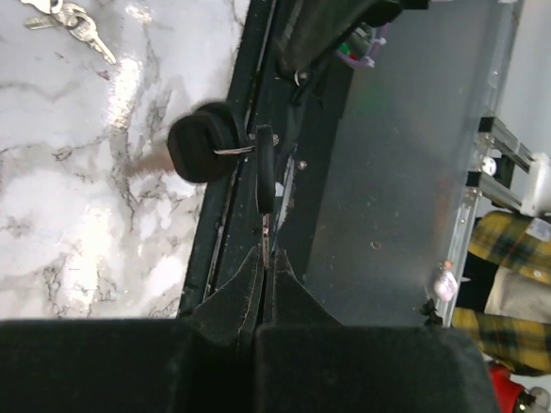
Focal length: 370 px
From the viewpoint of this photo, pixel [133, 9] is 30 cm away.
From pixel [209, 77] to pixel [360, 159] it is 24 cm.
The depth of pixel [365, 164] is 50 cm.
From the camera, pixel [360, 159] is more distant than pixel [209, 77] by 15 cm.
Pixel [41, 177] appears at a camera distance of 27 cm.
